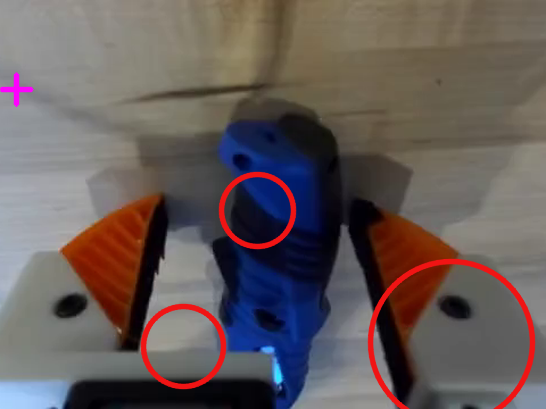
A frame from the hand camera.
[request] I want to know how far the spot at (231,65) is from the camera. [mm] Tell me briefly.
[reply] Approximately 149 millimetres.
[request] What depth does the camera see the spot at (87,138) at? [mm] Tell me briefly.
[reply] 164 millimetres, roughly.
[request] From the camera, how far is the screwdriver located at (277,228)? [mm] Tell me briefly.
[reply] I'd say 157 millimetres.
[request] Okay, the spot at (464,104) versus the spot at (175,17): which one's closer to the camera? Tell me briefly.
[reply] The spot at (175,17) is nearer.
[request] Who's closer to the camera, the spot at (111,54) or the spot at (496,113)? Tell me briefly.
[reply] Pretty sure it's the spot at (111,54).
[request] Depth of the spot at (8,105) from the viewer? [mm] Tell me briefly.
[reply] The depth is 152 millimetres.
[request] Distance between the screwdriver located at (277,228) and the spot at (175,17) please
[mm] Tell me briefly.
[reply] Roughly 82 millimetres.
